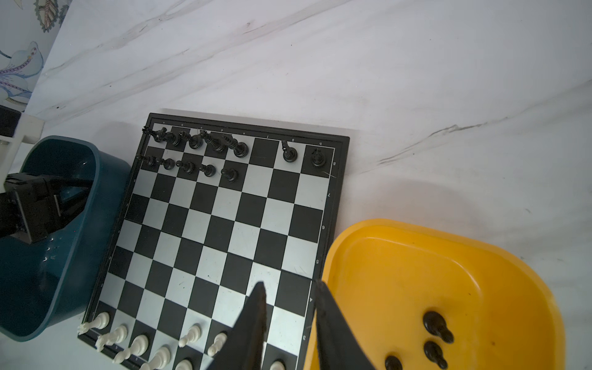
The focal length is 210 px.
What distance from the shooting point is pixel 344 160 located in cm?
24.3

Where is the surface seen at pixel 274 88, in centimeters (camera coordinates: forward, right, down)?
(31.4, -2.1, -12.3)

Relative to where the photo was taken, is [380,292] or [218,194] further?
[218,194]

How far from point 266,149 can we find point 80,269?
29.0 centimetres

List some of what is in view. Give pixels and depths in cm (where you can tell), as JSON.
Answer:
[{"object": "yellow tray", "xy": [416, 230]}, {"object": "chessboard", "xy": [224, 224], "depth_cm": 26.6}]

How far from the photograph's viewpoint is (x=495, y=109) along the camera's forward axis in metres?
0.23

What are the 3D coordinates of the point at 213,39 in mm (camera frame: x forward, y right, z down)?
(365, -131, -224)

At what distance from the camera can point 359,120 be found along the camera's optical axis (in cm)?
27.1

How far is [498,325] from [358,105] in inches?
9.76

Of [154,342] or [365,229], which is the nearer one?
[365,229]

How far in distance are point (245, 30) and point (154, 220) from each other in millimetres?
318

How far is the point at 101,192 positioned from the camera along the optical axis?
0.28m

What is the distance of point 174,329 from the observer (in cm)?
25.5

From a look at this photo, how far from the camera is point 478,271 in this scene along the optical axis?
201mm

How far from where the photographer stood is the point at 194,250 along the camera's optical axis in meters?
0.27

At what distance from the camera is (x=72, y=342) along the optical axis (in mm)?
311

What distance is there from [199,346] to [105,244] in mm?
198
